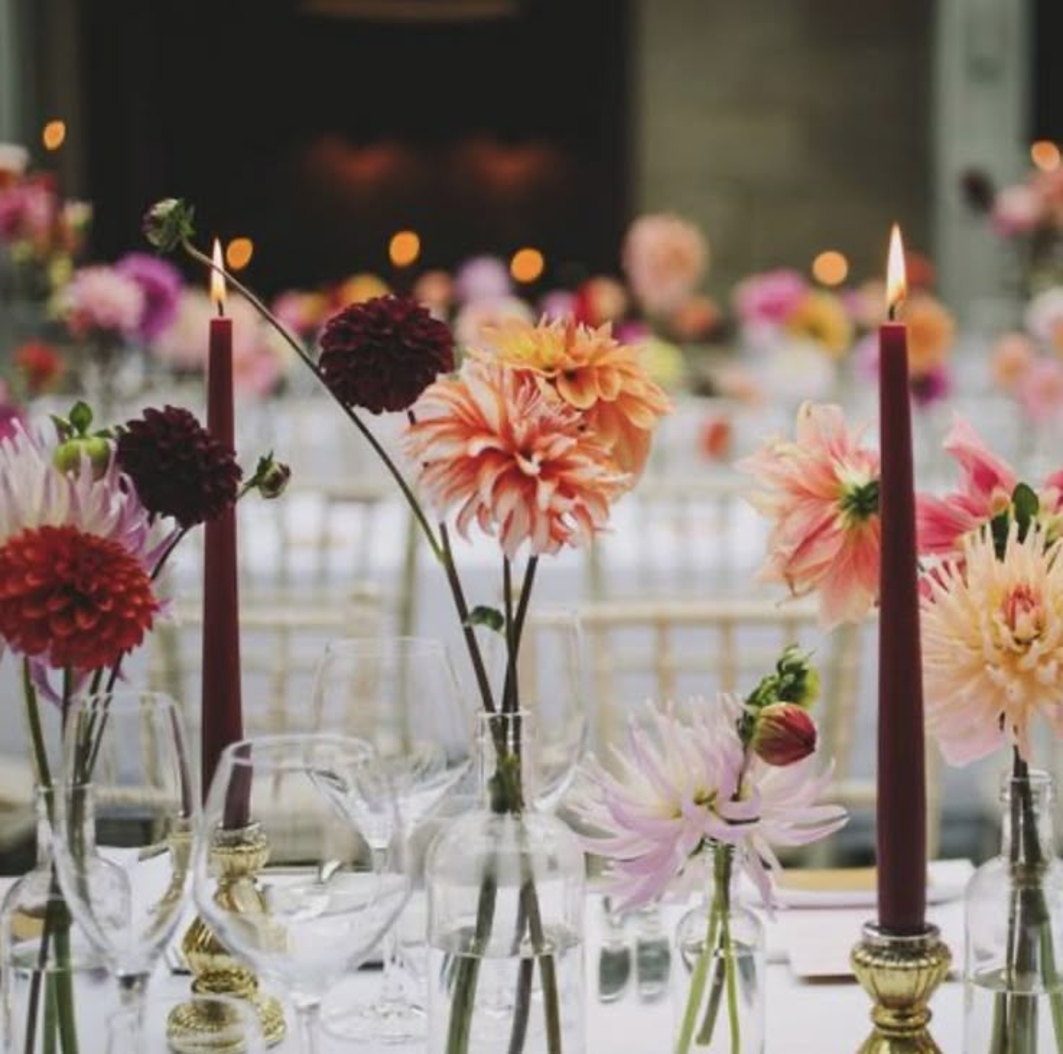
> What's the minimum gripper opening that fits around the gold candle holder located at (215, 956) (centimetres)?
Best guess: 5.1 cm.
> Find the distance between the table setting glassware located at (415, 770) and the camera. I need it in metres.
1.448 m, roughly.
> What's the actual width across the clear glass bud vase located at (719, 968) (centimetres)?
Roughly 3.7 cm.
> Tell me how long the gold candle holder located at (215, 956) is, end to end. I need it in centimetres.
About 9.8 cm, I think.
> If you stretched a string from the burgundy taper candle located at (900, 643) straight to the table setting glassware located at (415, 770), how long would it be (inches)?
It comes to 10.8 in.
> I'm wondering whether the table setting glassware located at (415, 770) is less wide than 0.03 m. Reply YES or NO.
NO.
